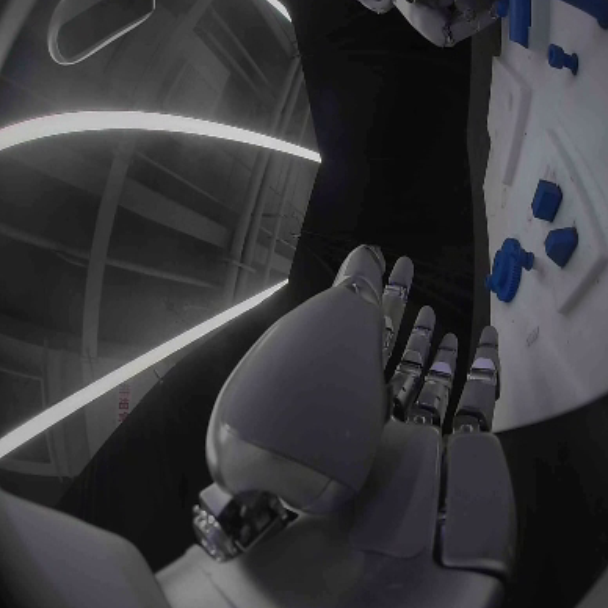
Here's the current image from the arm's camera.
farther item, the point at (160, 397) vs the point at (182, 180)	The point at (182, 180)
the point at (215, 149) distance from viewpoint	201 cm
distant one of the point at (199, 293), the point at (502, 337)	The point at (199, 293)
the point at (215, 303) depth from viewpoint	253 cm
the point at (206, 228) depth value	202 cm
